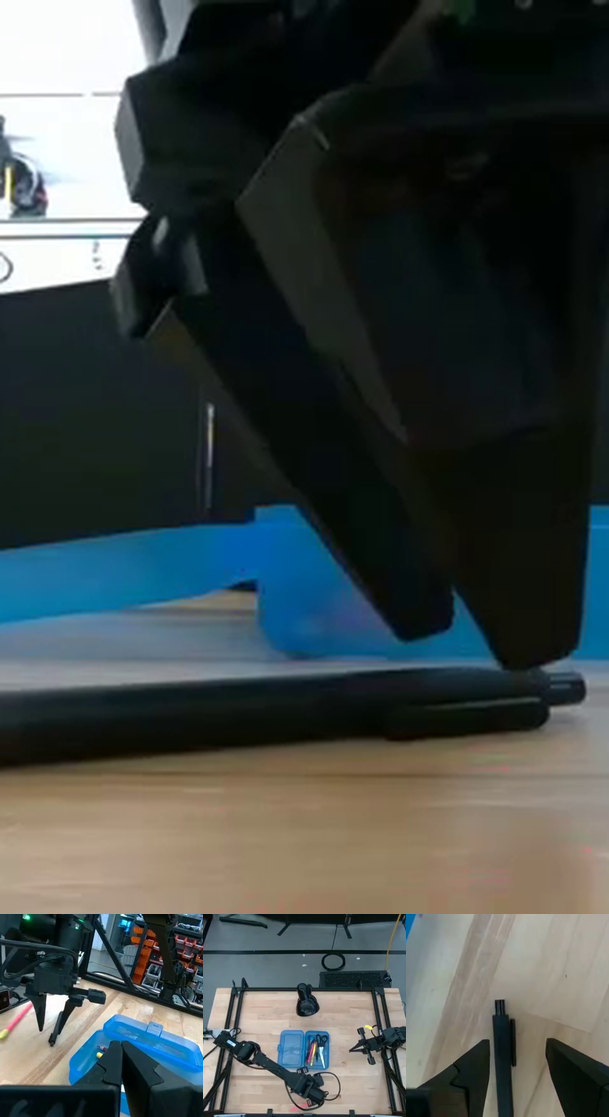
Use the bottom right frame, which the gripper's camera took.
Operator: I need the distance between the fingertips and the black pen at pixel <502, 1050>.
Robot: 12 mm
